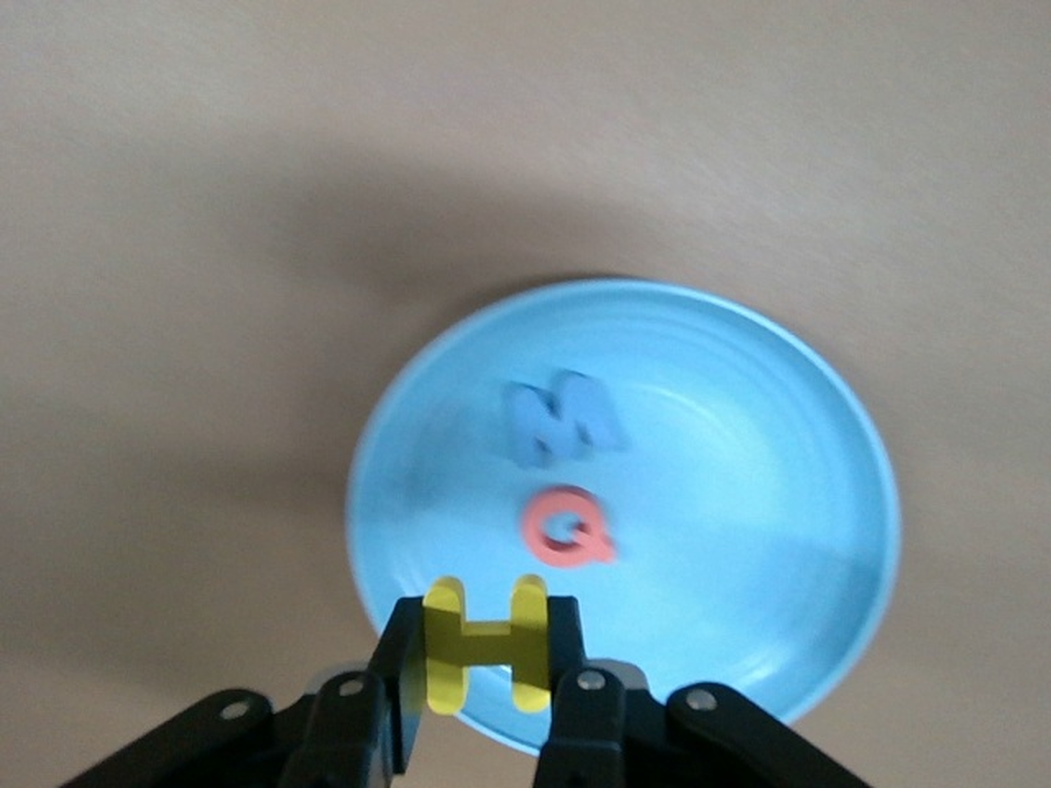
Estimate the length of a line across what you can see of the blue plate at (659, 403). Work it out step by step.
Actual span ≈ 18.9 cm
Opposite edges: (372, 416), (898, 551)
Span in the image = √((898 − 372)² + (551 − 416)²) = 543 px
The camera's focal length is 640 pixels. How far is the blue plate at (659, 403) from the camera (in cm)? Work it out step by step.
Depth = focal length × actual span / span in the image = 640 × 18.9 / 543 = 22.3 cm
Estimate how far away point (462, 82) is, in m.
0.217
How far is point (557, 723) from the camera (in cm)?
10.3
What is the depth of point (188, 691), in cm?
30.0
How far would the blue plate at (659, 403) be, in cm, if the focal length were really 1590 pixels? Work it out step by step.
Depth = focal length × actual span / span in the image = 1590 × 18.9 / 543 = 55.3 cm
